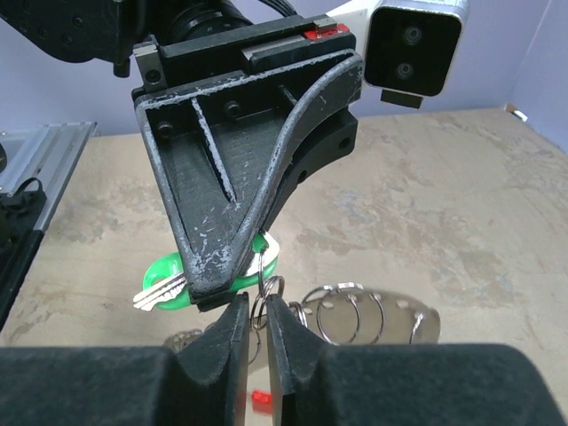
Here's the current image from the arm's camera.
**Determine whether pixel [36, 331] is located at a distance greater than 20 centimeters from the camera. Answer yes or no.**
yes

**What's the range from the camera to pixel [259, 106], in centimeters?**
17.0 centimeters

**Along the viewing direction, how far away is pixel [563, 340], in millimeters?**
340 millimeters

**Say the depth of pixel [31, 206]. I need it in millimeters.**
452 millimeters

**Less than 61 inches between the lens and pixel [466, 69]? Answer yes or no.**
yes

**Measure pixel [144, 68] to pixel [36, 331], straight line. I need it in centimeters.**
29.7 centimeters

